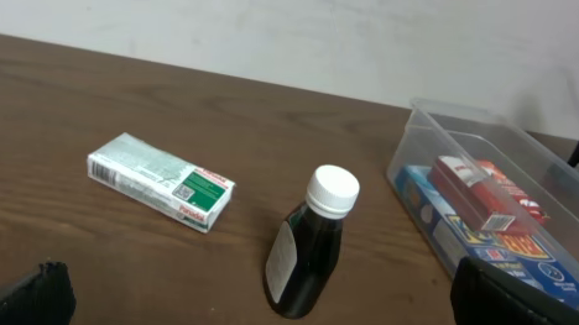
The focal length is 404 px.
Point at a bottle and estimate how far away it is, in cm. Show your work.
Location: (311, 247)
Edge pixels: (279, 228), (340, 253)
Span in the image = sqrt((340 - 279)^2 + (253 - 228)^2) = 66 px
Actual span: about 4.4 cm
Depth = focal length * actual span / span in the image = 404 * 4.4 / 66 = 26.9 cm
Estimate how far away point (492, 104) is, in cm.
69.9
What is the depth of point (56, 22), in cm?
55.2
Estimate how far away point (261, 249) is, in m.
0.34
